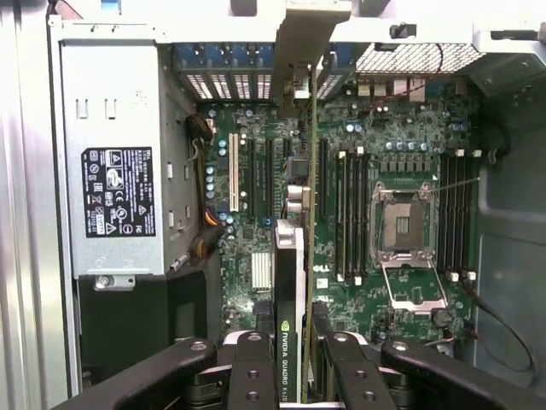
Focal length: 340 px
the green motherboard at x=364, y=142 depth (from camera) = 38.9 cm.
